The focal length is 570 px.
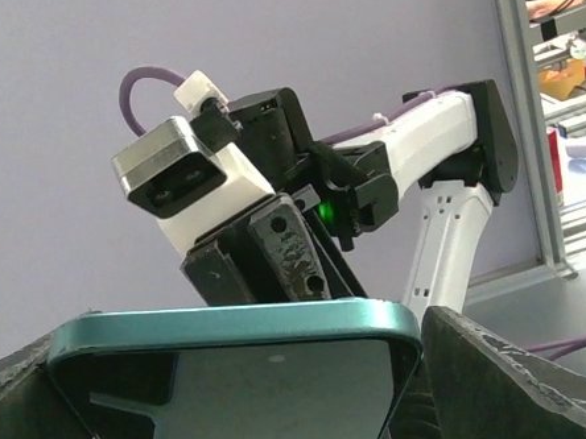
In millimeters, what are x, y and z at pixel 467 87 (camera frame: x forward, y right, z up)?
(560, 167, 126)

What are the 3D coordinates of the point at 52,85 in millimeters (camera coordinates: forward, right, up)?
(718, -308, 171)

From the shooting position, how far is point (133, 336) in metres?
0.10

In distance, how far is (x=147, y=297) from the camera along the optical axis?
2.774ft

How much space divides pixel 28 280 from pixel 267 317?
2.701 ft

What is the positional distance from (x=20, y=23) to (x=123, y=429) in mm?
704

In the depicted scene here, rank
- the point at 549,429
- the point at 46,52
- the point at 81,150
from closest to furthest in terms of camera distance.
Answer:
1. the point at 549,429
2. the point at 46,52
3. the point at 81,150

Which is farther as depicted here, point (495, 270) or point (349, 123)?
point (495, 270)

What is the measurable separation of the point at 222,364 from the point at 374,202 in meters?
0.31

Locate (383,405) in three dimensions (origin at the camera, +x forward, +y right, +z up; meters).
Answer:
(0.114, 0.018, -0.038)

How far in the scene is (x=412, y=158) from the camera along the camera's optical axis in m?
0.47

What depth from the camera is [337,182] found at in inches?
15.16

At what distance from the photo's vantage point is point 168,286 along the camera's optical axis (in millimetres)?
840

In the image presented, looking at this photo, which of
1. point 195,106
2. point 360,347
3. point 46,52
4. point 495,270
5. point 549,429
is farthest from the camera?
point 495,270

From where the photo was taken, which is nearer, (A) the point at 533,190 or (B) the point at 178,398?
(B) the point at 178,398

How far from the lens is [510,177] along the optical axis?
23.72 inches

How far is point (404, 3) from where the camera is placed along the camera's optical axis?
70.7 centimetres

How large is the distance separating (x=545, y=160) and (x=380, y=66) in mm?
254

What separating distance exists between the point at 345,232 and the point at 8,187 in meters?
0.57

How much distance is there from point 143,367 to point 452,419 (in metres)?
0.07

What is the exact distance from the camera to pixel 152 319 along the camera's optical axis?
0.10 metres

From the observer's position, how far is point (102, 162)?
762 mm

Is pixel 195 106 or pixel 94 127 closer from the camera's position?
pixel 195 106
